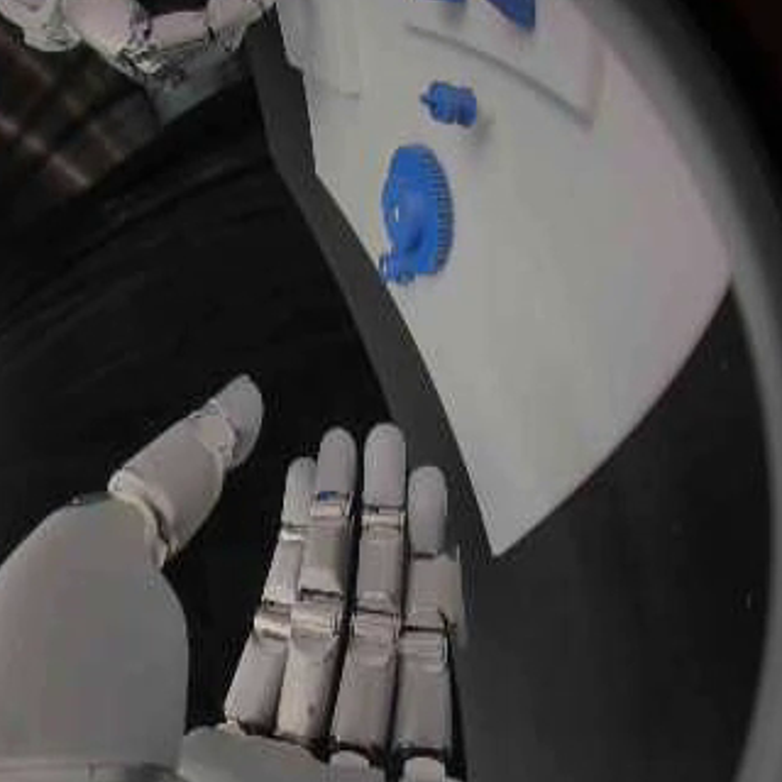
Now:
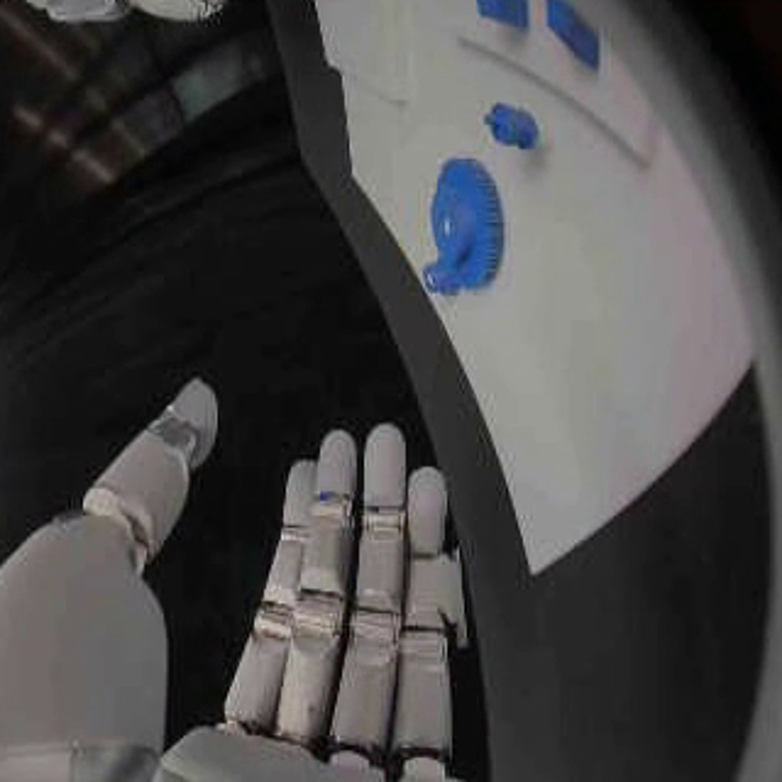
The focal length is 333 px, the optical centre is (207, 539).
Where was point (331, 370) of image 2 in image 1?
[304, 368]
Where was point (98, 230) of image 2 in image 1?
[75, 236]
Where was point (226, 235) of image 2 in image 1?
[200, 238]
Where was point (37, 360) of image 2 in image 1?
[15, 368]
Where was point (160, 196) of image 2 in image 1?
[135, 201]
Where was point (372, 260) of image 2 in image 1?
[338, 256]
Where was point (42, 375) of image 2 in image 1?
[20, 383]
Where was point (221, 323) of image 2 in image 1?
[195, 326]
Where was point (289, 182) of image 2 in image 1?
[263, 183]
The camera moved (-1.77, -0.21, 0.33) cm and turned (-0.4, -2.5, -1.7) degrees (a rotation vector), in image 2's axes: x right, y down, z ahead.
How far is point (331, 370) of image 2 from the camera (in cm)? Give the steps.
In image 1: (304, 368)
Lens distortion: too large to triangulate
Estimated depth ≈ 63.0 cm
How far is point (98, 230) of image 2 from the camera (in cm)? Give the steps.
In image 1: (75, 236)
Lens distortion: too large to triangulate
Estimated depth ≈ 115.7 cm
